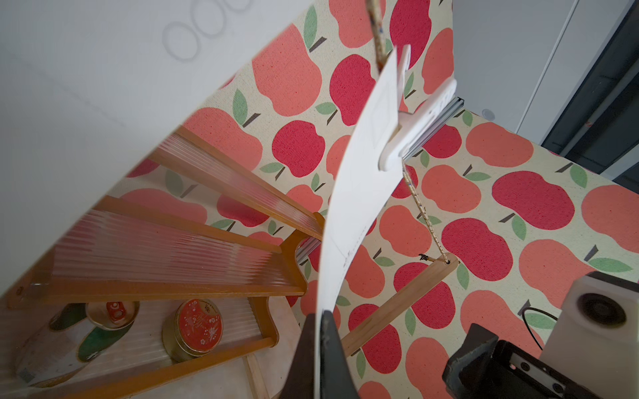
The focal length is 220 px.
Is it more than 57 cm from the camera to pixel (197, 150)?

no

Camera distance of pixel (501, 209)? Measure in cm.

67.9 cm

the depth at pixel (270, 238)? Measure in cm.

77.4 cm

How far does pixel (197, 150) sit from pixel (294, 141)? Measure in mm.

310 mm

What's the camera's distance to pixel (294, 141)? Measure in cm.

57.6 cm

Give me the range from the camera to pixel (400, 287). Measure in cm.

73.2 cm

